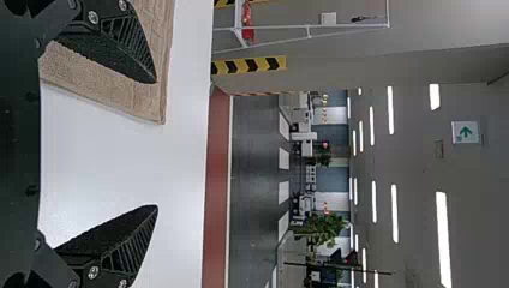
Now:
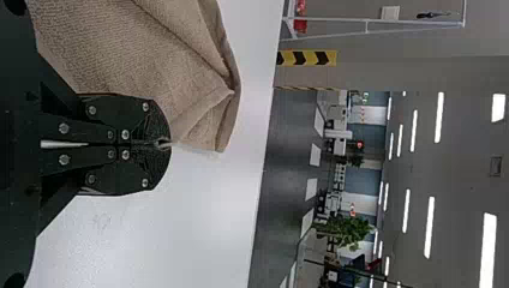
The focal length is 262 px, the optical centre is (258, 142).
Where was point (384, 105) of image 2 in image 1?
[344, 104]
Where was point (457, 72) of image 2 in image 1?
[392, 67]
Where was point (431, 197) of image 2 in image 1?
[393, 185]
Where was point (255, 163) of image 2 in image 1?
[198, 157]
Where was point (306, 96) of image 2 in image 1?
[268, 102]
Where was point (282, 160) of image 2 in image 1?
[250, 166]
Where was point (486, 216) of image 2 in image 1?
[438, 195]
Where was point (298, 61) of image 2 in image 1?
[251, 68]
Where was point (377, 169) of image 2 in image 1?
[345, 166]
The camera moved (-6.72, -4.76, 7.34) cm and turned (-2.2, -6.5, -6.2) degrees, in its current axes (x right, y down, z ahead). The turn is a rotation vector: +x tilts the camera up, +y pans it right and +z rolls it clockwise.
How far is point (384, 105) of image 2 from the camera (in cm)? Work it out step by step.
Same point in image 1: (344, 104)
Lens distortion: small
Corrected for the turn = (344, 104) rotated by (2.2, 6.5, 6.2) degrees = (383, 103)
Parallax in y = 103 − 105 = -2 px, too small to triangulate
Depth by eye ≈ 1258.8 cm
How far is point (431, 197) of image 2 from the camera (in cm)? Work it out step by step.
Same point in image 1: (393, 185)
Lens distortion: small
Corrected for the turn = (393, 185) rotated by (2.2, 6.5, 6.2) degrees = (427, 194)
Parallax in x = 427 − 431 = -4 px, too small to triangulate
Depth by eye ≈ 548.7 cm
